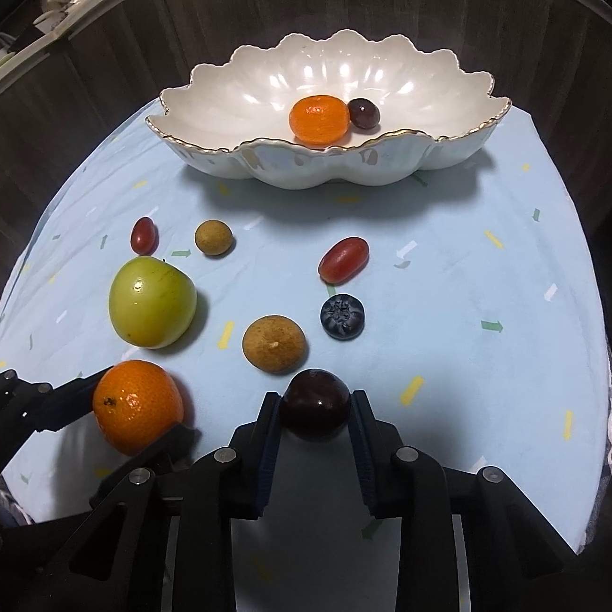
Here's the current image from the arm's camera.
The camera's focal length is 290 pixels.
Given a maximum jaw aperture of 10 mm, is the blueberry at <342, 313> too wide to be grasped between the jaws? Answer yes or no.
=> yes
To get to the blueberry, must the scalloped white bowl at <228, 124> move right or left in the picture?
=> right
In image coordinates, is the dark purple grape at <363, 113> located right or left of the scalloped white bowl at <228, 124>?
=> right
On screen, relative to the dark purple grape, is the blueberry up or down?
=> down
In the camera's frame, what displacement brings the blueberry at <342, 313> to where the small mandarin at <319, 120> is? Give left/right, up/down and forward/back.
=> 10 mm to the left, then 142 mm up, then 38 mm forward
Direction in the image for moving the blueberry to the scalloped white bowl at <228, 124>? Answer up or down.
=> up
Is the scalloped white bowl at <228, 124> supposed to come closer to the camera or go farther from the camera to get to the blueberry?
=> closer
